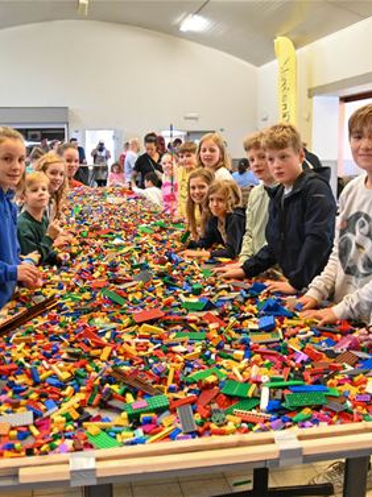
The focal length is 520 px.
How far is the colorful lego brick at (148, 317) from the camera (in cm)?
190.2
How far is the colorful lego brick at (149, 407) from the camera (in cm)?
126.2
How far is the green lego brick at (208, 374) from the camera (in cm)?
141.8
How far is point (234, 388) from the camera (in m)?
1.32
